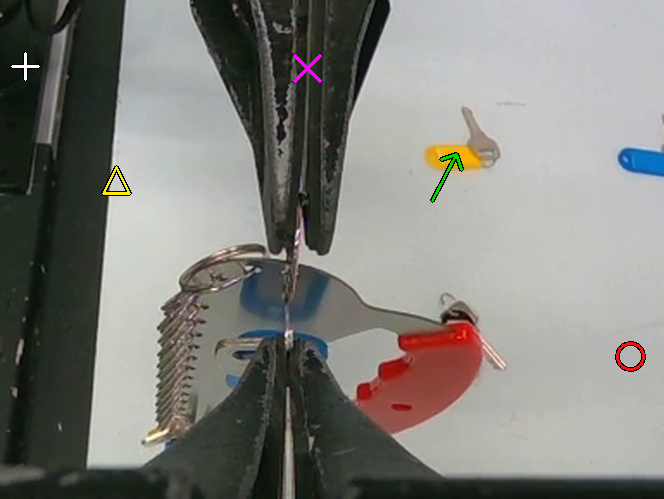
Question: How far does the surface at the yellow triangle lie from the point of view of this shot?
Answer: 45.2 cm.

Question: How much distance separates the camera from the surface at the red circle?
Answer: 46.2 cm.

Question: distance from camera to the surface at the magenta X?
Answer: 13.5 cm.

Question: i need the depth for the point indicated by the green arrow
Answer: 52.1 cm.

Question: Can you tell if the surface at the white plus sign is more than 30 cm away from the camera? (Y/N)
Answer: Y.

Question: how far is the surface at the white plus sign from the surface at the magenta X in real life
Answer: 37.9 cm.

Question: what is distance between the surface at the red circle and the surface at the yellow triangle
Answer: 36.7 cm.

